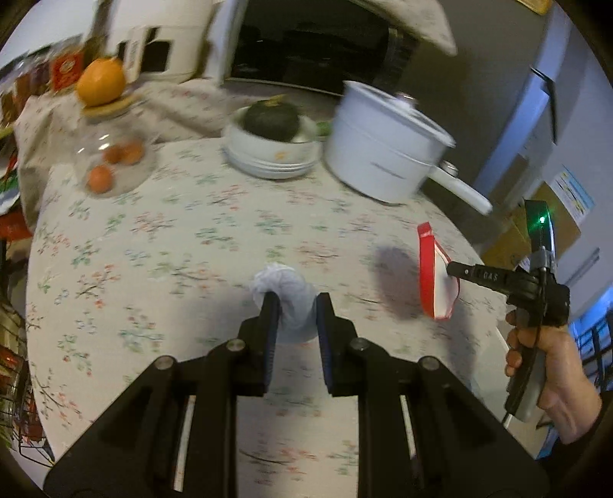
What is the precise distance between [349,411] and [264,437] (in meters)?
0.084

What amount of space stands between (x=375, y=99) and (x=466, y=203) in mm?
460

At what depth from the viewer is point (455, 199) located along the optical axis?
57.8 cm

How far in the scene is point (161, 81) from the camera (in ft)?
1.114

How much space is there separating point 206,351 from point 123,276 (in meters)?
0.119

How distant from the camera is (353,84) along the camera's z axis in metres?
0.336

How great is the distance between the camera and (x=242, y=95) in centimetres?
41.1

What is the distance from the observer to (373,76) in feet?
1.440

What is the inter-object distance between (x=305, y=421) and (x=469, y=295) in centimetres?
35.7

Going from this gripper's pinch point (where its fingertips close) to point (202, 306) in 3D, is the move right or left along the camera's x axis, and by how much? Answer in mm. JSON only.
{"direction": "left", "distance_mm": 92}

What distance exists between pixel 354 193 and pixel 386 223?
81mm

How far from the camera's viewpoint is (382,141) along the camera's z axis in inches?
13.24

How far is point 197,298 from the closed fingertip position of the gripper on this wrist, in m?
0.131

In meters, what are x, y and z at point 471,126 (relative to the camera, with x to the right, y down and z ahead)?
(0.497, -0.326, 0.472)

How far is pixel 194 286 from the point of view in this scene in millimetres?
221

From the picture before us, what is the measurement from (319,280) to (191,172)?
0.254 meters

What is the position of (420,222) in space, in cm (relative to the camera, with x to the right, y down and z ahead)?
(25.7, -4.0, 44.0)

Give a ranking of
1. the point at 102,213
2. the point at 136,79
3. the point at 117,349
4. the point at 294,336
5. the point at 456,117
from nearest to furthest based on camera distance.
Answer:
the point at 294,336 < the point at 117,349 < the point at 102,213 < the point at 136,79 < the point at 456,117

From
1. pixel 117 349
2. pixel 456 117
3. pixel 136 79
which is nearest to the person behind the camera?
pixel 117 349

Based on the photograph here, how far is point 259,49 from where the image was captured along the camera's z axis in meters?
0.321

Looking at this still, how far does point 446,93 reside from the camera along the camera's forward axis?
0.510 metres

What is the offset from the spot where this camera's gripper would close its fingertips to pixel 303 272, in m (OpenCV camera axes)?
(0.008, 0.001, 0.145)

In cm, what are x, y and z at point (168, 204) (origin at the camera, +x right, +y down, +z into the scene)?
(-17.1, -4.9, 27.9)

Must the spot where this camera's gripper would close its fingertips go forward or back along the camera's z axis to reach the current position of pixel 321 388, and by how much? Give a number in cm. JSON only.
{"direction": "forward", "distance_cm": 5.9}

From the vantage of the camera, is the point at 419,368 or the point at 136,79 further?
the point at 136,79

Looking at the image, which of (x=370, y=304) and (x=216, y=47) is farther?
(x=216, y=47)

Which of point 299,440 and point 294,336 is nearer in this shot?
point 294,336
